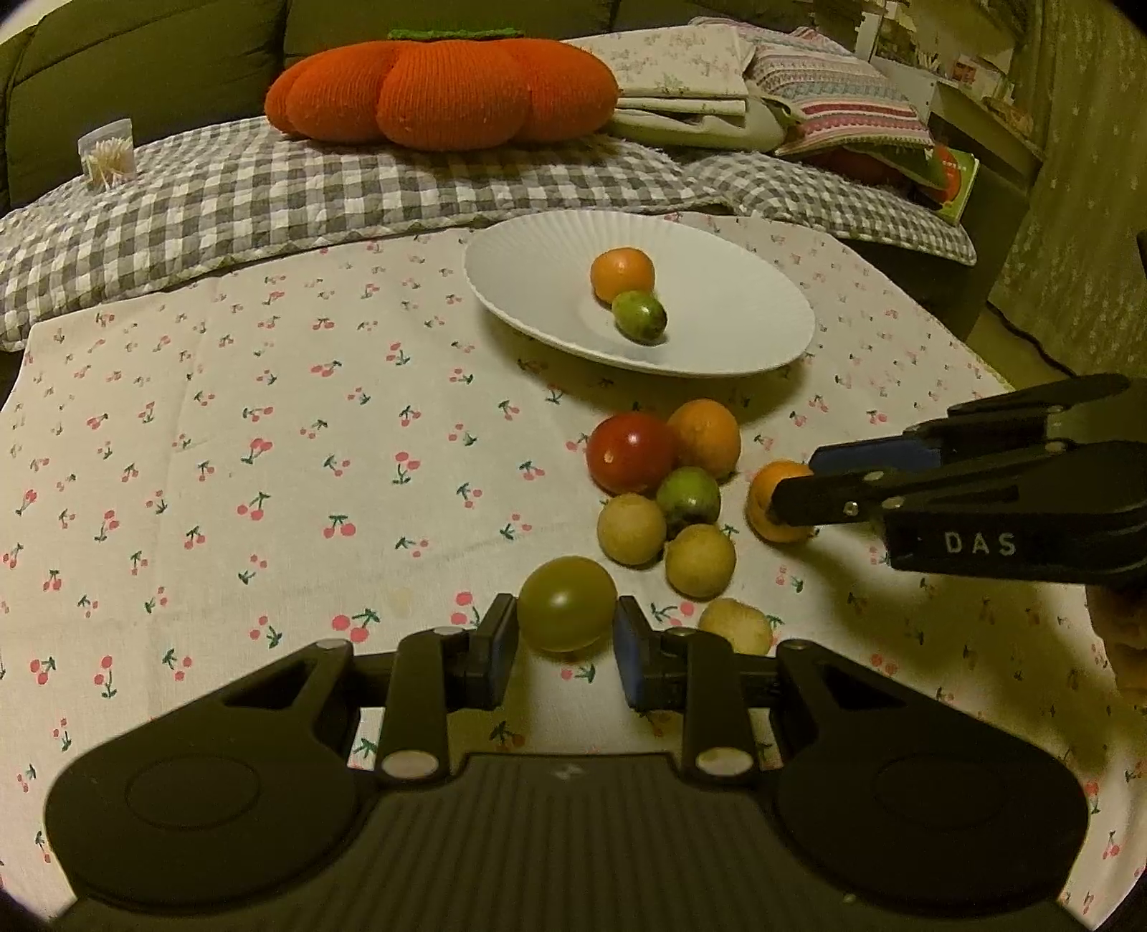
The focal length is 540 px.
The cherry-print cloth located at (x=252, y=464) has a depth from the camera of 21.7 cm.
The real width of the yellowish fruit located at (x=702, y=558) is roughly 2.6 cm.
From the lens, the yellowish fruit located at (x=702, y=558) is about 18.7 cm away.
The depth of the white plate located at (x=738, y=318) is 31.5 cm.
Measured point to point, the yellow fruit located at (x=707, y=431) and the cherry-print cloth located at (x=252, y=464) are 20.5 cm apart.
